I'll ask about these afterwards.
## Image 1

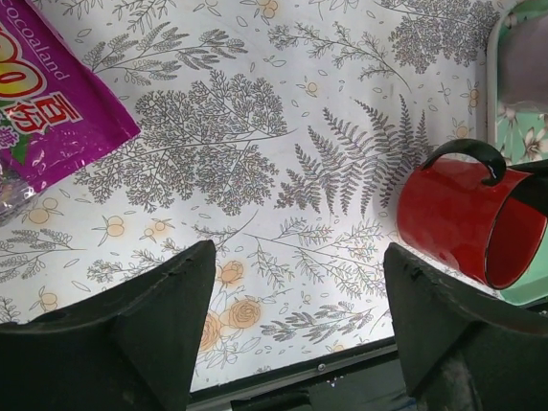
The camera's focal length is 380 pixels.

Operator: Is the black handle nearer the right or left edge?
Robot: right
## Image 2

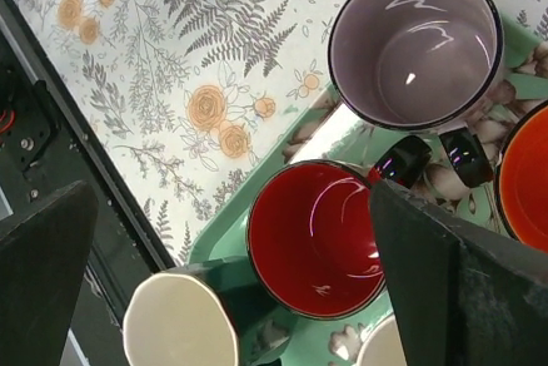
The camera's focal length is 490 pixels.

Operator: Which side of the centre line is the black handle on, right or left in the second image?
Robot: right
